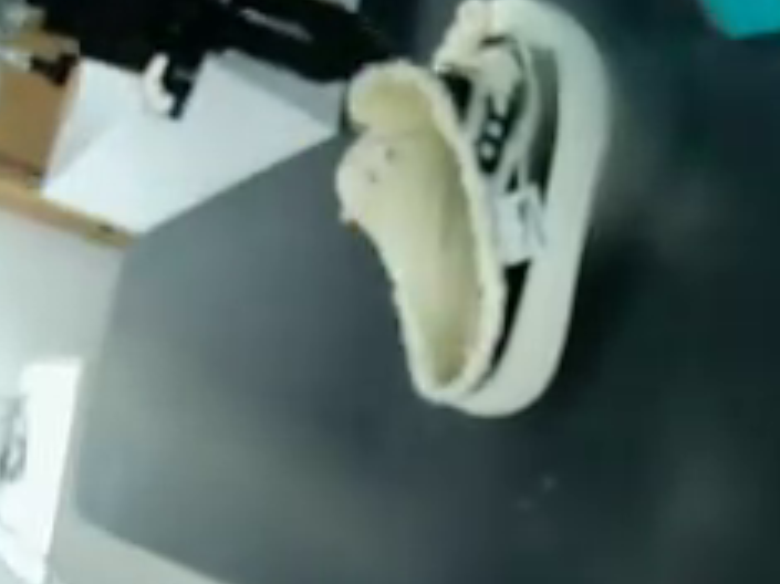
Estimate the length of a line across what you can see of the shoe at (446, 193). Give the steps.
Real size ≈ 14.0 cm
Endpoints: (338, 170), (585, 223)
Size in pixels = sqrt((585 - 338)^2 + (223 - 170)^2) = 253 px
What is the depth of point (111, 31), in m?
0.285
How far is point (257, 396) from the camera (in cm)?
56.7
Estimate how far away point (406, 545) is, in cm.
41.4
